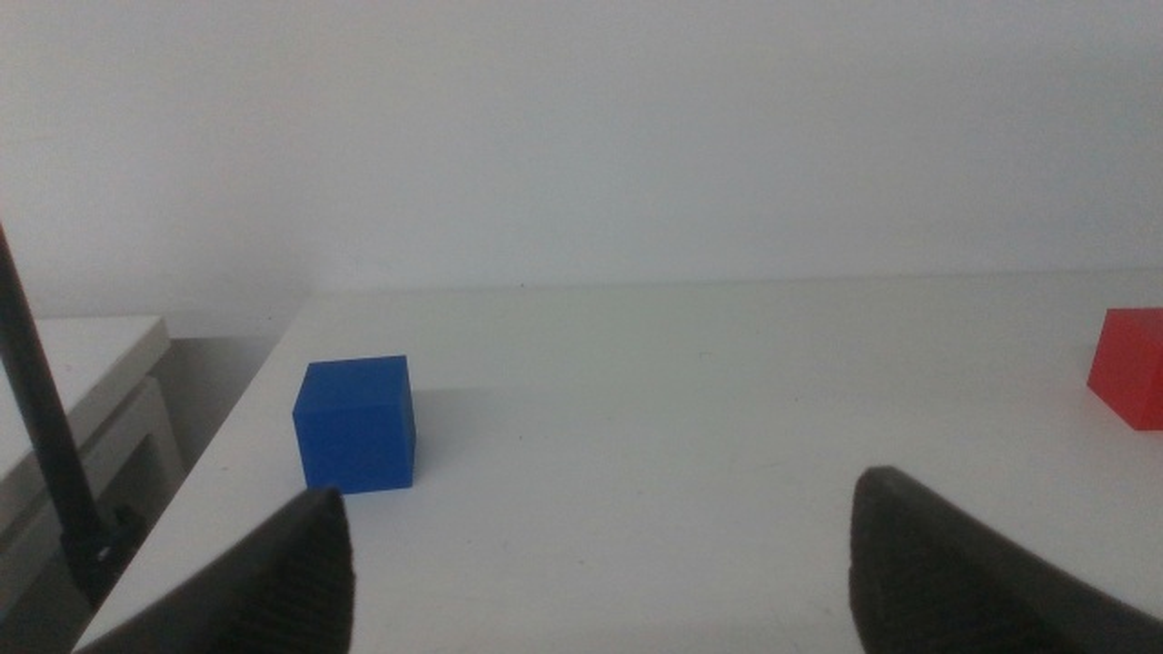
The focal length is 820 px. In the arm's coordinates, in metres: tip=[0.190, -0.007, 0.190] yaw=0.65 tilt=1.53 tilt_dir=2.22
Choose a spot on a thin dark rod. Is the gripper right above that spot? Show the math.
Thin dark rod: pixel (26, 364)
Where the gripper would land: below the picture
Error right in the picture ≈ -0.276 m
Error up in the picture ≈ 0.270 m
Picture right, in the arm's axes = (cos(yaw), sin(yaw)) = (cos(0.65), sin(0.65)) = (0.796, 0.605)
Picture up, in the arm's axes = (-sin(yaw), cos(yaw)) = (-0.605, 0.796)
Move = error right × picture right + error up × picture up = -0.276 × (0.796, 0.605) + 0.270 × (-0.605, 0.796) = (-0.383, 0.048) m
Target = tip + move = (0.190, -0.007) + (-0.383, 0.048) = (-0.193, 0.041) m
Distance to move = √((-0.383)² + 0.048²) = 0.386 m
Lined up (within 0.02 m)? 0.386 ≥ 0.02, so no
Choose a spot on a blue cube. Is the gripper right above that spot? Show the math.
Blue cube: pixel (353, 406)
Where the gripper would land: below the picture
Error right in the picture ≈ -0.116 m
Error up in the picture ≈ 0.253 m
Picture right, in the arm's axes = (cos(yaw), sin(yaw)) = (cos(0.65), sin(0.65)) = (0.796, 0.605)
Picture up, in the arm's axes = (-sin(yaw), cos(yaw)) = (-0.605, 0.796)
Move = error right × picture right + error up × picture up = -0.116 × (0.796, 0.605) + 0.253 × (-0.605, 0.796) = (-0.245, 0.131) m
Target = tip + move = (0.190, -0.007) + (-0.245, 0.131) = (-0.055, 0.124) m
Distance to move = √((-0.245)² + 0.131²) = 0.278 m
Lined up (within 0.02 m)? 0.278 ≥ 0.02, so no
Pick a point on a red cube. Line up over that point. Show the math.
Red cube: pixel (1123, 380)
Where the gripper would land: below the picture
Error right in the picture ≈ 0.295 m
Error up in the picture ≈ 0.304 m
Picture right, in the arm's axes = (cos(yaw), sin(yaw)) = (cos(0.65), sin(0.65)) = (0.796, 0.605)
Picture up, in the arm's axes = (-sin(yaw), cos(yaw)) = (-0.605, 0.796)
Move = error right × picture right + error up × picture up = 0.295 × (0.796, 0.605) + 0.304 × (-0.605, 0.796) = (0.051, 0.420) m
Target = tip + move = (0.190, -0.007) + (0.051, 0.420) = (0.241, 0.413) m
Distance to move = √(0.051² + 0.420²) = 0.423 m
Lined up to begin with (within 0.02 m)? 0.423 ≥ 0.02, so no
